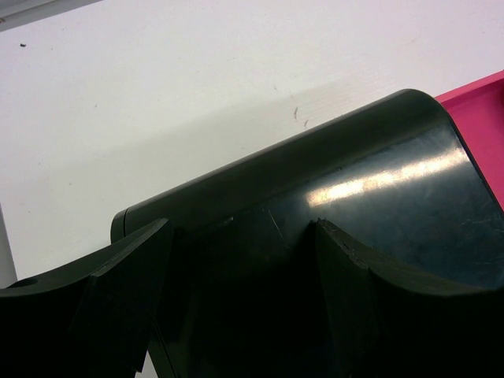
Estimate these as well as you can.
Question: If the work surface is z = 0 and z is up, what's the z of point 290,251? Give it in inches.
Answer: Its height is 7.0 inches.

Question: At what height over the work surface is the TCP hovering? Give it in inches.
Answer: I'd estimate 7.1 inches.

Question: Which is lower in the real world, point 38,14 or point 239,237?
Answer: Point 38,14 is lower.

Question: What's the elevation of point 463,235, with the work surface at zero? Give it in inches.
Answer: Its height is 7.0 inches.

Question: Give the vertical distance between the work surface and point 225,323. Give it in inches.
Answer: It's 7.0 inches up.

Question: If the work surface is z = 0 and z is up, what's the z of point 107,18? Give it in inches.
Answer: Its height is 0.0 inches.

